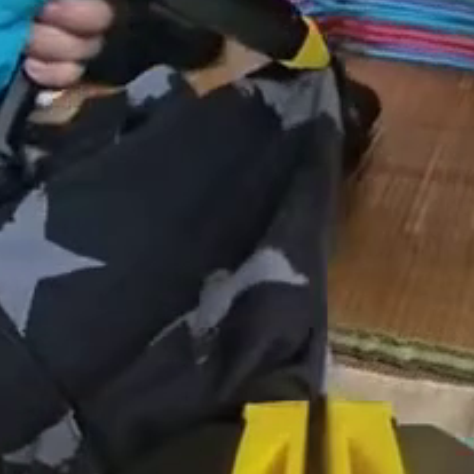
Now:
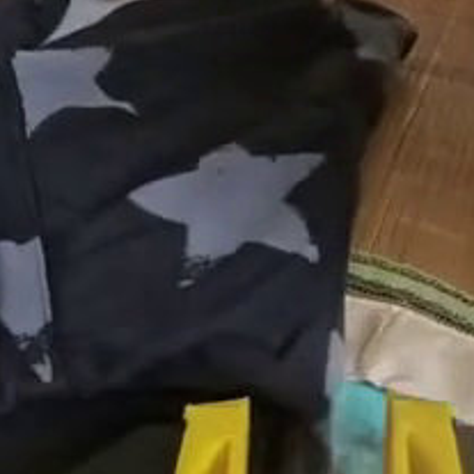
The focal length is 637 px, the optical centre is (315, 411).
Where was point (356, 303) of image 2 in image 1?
[457, 390]
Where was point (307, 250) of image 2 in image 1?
moved
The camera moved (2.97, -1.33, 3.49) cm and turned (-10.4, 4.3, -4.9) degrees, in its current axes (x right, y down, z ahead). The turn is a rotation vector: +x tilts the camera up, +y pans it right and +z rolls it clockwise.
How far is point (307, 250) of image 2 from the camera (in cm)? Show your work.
In image 1: it moved, so can't triangulate
Depth ≈ 22.3 cm
